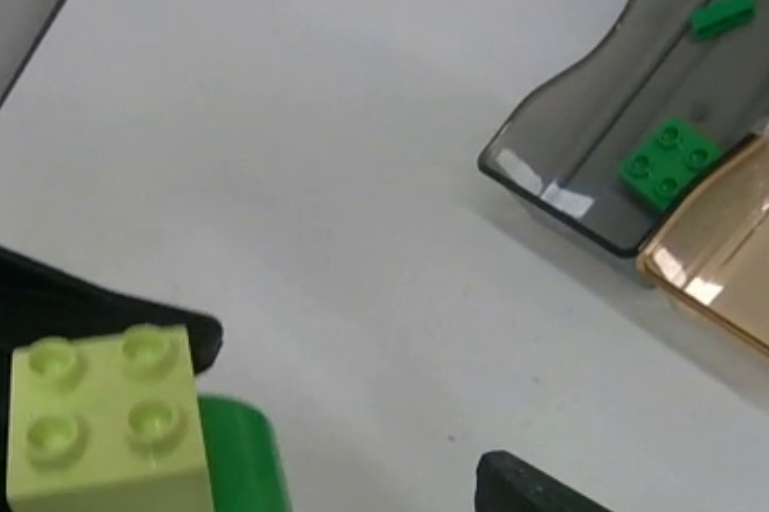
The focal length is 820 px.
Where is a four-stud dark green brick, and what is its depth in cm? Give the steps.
Location: (670, 162)
Endpoints: (635, 195), (698, 132)
Size in pixels = √((698 − 635)² + (195 − 132)²) = 89 px
True size ≈ 3.5 cm
Depth = focal length × true size / size in pixels = 820 × 3.5 / 89 = 32.2 cm
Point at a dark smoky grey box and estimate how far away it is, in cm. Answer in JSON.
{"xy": [616, 50], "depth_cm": 35.5}
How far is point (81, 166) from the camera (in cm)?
58.5
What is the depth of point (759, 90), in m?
0.348
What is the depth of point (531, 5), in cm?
41.5
